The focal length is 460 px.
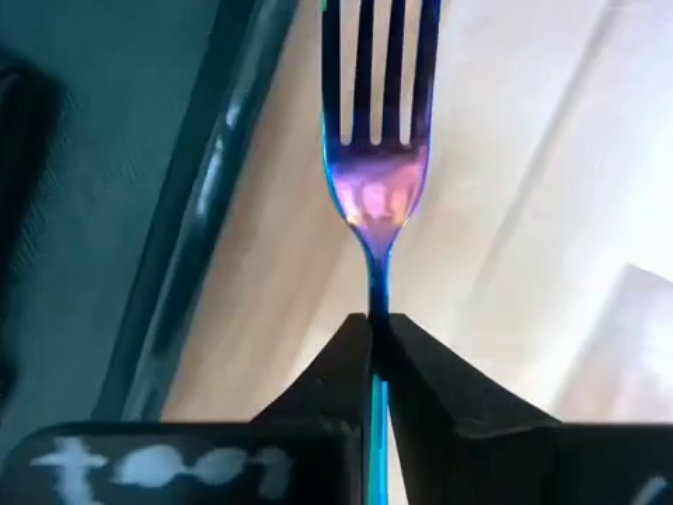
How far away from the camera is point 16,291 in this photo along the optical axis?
13.2 cm

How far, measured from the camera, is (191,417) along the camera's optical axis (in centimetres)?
14.5

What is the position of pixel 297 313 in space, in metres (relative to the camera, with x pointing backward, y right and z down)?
(-0.140, -0.012, 0.019)

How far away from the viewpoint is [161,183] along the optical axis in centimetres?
12.8

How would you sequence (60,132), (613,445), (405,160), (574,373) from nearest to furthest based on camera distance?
1. (613,445)
2. (405,160)
3. (60,132)
4. (574,373)

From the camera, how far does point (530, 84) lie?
131 mm

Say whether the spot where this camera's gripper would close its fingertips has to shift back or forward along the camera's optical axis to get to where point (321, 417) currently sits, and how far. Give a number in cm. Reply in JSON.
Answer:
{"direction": "back", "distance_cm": 5.0}

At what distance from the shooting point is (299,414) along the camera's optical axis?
0.060 meters

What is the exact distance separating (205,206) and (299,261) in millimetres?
31

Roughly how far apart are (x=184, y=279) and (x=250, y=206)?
0.028 m

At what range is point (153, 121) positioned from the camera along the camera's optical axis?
12.5 centimetres

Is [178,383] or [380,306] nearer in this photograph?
[380,306]

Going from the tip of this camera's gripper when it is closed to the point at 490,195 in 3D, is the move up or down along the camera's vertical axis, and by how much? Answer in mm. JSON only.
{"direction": "up", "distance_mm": 37}

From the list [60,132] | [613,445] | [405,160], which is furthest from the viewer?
[60,132]

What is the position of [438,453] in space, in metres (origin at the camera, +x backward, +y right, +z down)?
(-0.066, 0.015, 0.030)

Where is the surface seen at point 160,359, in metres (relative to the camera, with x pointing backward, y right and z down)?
(-0.133, -0.052, 0.032)

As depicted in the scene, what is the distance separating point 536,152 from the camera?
134 millimetres

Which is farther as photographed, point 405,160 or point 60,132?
point 60,132

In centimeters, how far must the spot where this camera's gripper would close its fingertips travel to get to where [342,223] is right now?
4.0

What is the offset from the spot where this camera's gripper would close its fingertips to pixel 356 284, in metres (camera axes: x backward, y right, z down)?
(-0.030, -0.005, -0.011)

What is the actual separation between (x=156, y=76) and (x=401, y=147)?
0.073 metres

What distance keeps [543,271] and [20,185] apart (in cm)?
15.5

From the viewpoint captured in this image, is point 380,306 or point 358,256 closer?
point 380,306

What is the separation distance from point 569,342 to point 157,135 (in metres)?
0.142

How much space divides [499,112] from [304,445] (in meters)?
0.122

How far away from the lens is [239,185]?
0.416ft

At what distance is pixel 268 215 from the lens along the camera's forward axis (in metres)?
0.134
